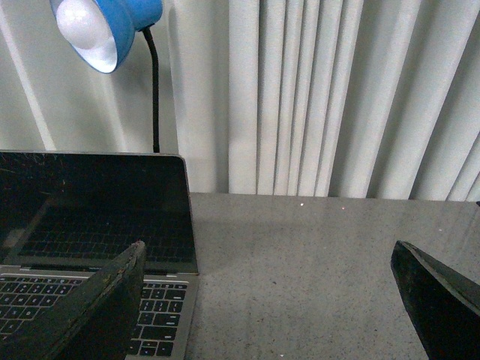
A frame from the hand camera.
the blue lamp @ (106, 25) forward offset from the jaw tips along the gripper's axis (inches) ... 12.6
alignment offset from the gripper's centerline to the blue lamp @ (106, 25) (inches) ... left 6.6, then up 2.2
